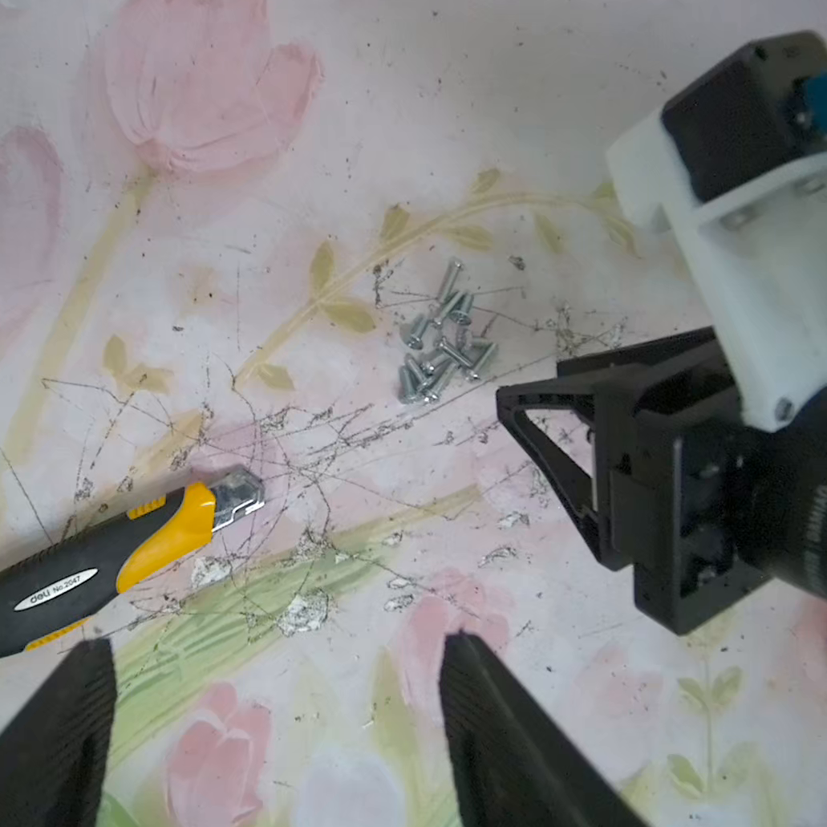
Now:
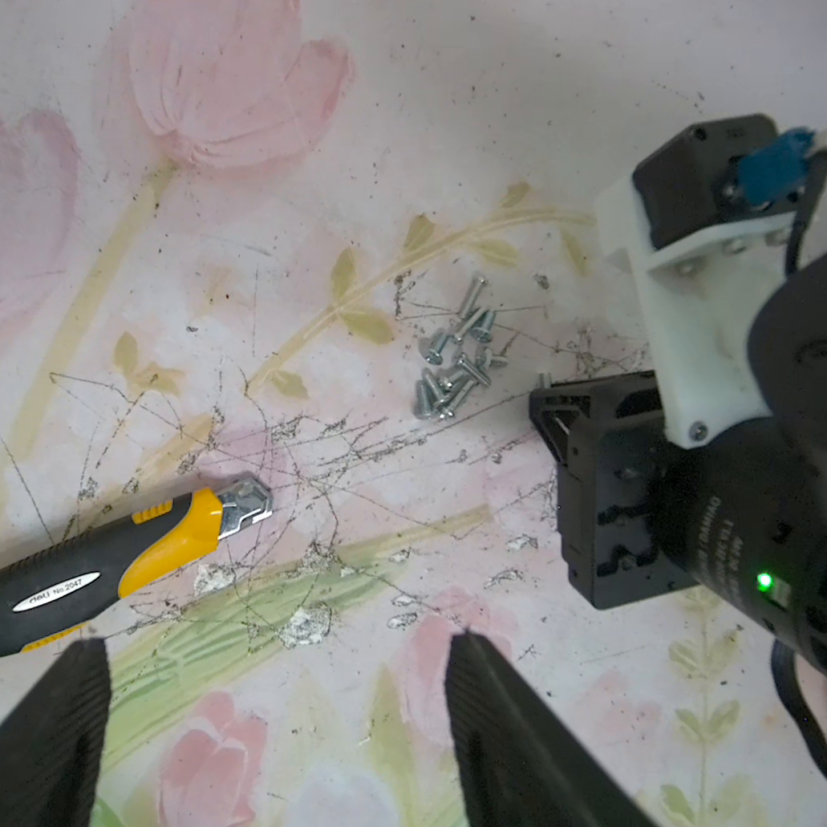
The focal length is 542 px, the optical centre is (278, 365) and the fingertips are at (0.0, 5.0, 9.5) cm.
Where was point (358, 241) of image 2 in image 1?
[336, 235]
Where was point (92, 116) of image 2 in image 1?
[72, 131]
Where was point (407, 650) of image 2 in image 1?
[405, 633]
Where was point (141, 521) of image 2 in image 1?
[136, 517]
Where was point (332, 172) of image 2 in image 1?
[306, 169]
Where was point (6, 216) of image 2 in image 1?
out of view
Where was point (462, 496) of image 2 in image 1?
[451, 477]
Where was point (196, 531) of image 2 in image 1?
[190, 524]
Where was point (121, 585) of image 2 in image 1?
[119, 580]
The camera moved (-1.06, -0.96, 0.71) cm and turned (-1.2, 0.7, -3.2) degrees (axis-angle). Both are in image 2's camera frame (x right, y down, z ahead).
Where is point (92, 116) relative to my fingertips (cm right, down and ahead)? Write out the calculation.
In image 1: (72, 131)
Lens distortion: small
With the camera's turn undone = (72, 131) rotated by (1.2, -0.7, 3.2) degrees = (76, 105)
Parallax in x = 76 - 92 = -16 px
Pixels from centre = 76 - 278 = -202 px
Depth = (focal length * move right - pixels from centre * move ahead) / parallax = (542 * (-1.06) - (-202) * 0.71) / (-16) = (-574.52 - (-143.42)) / (-16) = -431.1 / (-16) = 26.9 cm
Right of the camera: about -9.3 cm
Down from the camera: about -11.6 cm
From the fingertips = (right, down, depth) - fingertips = (-9.3, -11.6, 26.9) - (0.0, 5.0, 9.5) = (-9.3, -16.6, 17.4) cm
Between the fingers? no
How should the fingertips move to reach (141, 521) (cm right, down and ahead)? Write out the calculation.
In image 1: (136, 517)
Lens distortion: small
With the camera's turn undone = (136, 517) rotated by (1.2, -0.7, 3.2) degrees = (122, 497)
Parallax in y = 497 - 521 = -24 px
Pixels from centre = 497 - 365 = 132 px
Depth = (focal length * move down - pixels from centre * move ahead) / parallax = (542 * (-0.96) - 132 * 0.71) / (-24) = (-520.32 - 93.72) / (-24) = -614.04 / (-24) = 25.6 cm
Right of the camera: about -6.5 cm
Down from the camera: about 6.9 cm
From the fingertips = (right, down, depth) - fingertips = (-6.5, 6.9, 25.6) - (0.0, 5.0, 9.5) = (-6.5, 1.9, 16.1) cm
Between the fingers? no
